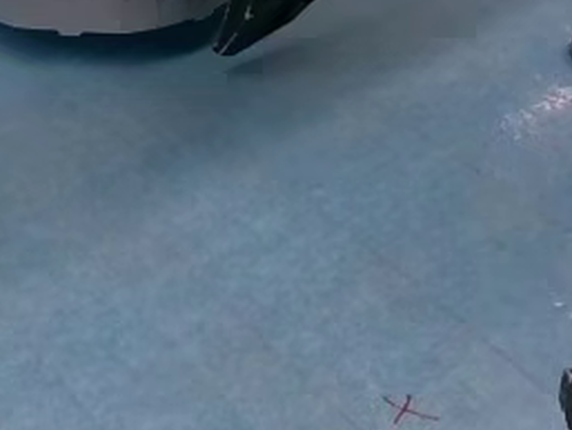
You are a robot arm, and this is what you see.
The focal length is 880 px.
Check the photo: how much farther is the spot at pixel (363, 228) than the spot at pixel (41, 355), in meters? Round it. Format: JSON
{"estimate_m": 0.03}
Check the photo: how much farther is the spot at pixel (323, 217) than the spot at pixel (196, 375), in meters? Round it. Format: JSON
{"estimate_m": 0.03}
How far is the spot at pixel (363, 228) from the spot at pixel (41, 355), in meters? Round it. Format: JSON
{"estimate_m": 0.08}
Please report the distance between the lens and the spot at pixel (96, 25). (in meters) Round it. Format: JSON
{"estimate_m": 0.23}
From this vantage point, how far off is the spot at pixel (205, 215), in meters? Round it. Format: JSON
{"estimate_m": 0.20}
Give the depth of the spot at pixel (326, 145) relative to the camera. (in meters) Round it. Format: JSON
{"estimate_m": 0.22}
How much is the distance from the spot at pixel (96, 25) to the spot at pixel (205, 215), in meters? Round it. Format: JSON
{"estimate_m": 0.07}
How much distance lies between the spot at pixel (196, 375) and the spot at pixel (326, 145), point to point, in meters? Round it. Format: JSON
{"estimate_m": 0.07}
